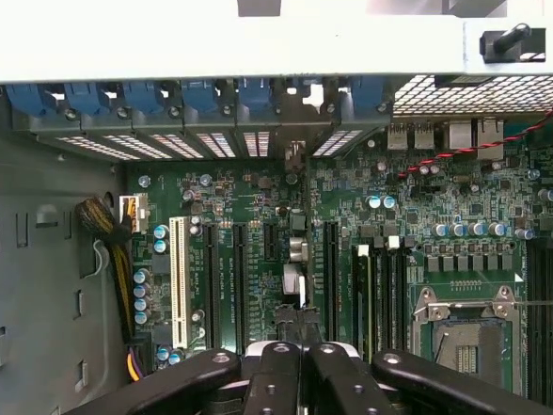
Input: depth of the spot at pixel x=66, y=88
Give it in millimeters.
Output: I'd estimate 129 millimeters.
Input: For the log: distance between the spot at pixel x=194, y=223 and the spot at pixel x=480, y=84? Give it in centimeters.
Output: That's roughly 17.9 centimeters.
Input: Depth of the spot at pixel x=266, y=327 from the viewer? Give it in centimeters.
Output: Roughly 25.3 centimeters.
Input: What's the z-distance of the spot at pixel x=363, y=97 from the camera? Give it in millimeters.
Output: Around 137 millimeters.
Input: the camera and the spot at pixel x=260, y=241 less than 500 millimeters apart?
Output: Yes.
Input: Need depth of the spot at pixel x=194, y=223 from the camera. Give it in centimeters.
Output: Estimated at 24.3 centimeters.
